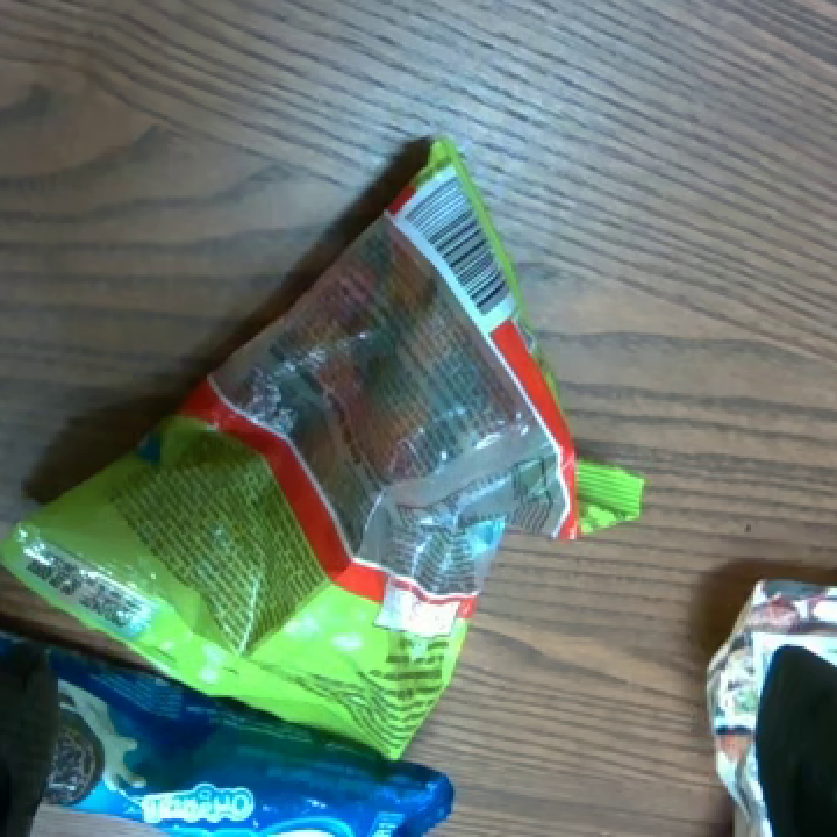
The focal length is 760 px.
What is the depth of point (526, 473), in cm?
19.5
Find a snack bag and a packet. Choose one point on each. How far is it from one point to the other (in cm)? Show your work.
Snack bag: pixel (270, 549), depth ≈ 20.3 cm
Packet: pixel (184, 763), depth ≈ 22.4 cm
Gap in the image plane ≈ 7.4 cm
Depth gap = 22.4 - 20.3 = 2.1 cm
Distance = √(gap in the image plane² + depth gap²) = √(7.4² + 2.1²) = 7.7 cm
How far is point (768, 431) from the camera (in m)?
0.258
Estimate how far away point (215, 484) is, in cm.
20.1
